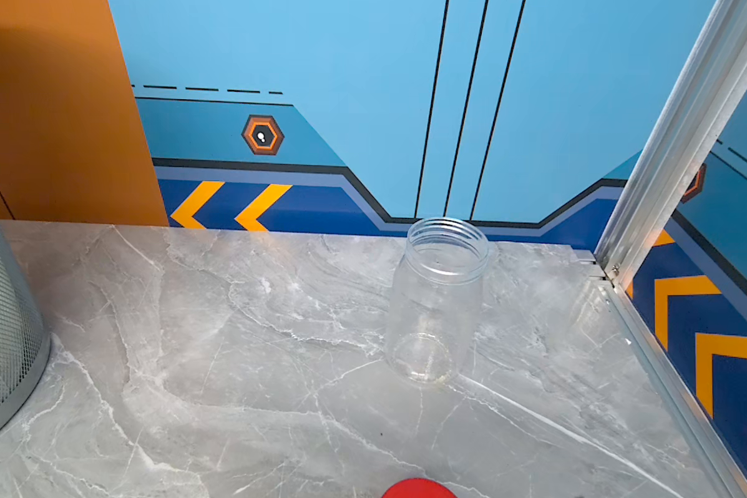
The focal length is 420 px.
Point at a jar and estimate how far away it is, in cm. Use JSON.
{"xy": [445, 256], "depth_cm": 31.2}
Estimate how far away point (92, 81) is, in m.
0.442
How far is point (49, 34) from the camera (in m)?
0.414
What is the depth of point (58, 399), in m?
0.353
